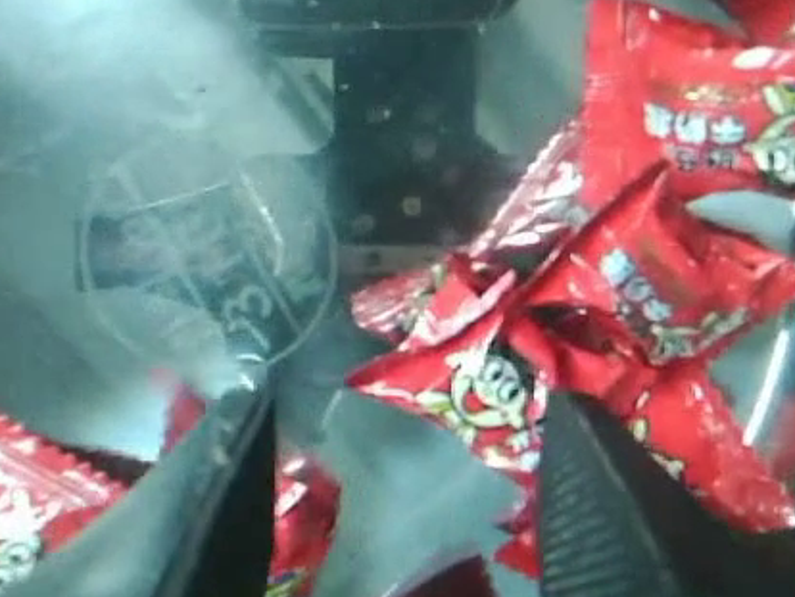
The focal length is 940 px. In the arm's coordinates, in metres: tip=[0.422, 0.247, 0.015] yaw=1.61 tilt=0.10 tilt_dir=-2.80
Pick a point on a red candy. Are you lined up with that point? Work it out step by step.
Red candy: pixel (780, 119)
Going straight down, the gripper lands at: (417, 398)
Offset right in the image ≈ 0.046 m
Offset up in the image ≈ 0.042 m
Image right, in the arm's axes = (cos(yaw), sin(yaw)) = (cos(1.61), sin(1.61)) = (-0.039, 0.999)
Image up, in the arm's axes = (-sin(yaw), cos(yaw)) = (-0.999, -0.039)
Move = offset right · image right + offset up · image up = 0.046 · (-0.039, 0.999) + 0.042 · (-0.999, -0.039) = (-0.044, 0.044) m
Target = tip + move = (0.422, 0.247) + (-0.044, 0.044) = (0.378, 0.291) m
Length of the move = √((-0.044)² + 0.044²) = 0.062 m
Lined up (within 0.02 m)? 0.062 ≥ 0.02, so no
